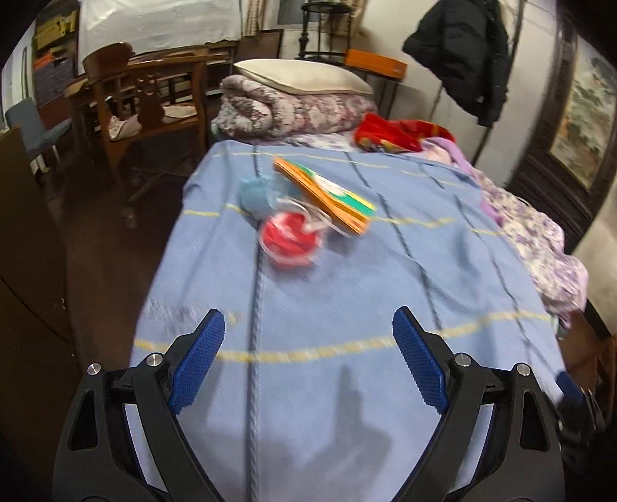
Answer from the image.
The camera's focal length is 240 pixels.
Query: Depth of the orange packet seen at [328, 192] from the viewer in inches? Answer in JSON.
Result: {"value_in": 8.7}
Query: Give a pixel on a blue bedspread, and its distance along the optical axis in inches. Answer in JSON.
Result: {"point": [347, 293], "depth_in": 8.0}
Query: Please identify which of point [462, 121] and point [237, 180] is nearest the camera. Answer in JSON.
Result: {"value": "point [237, 180]"}
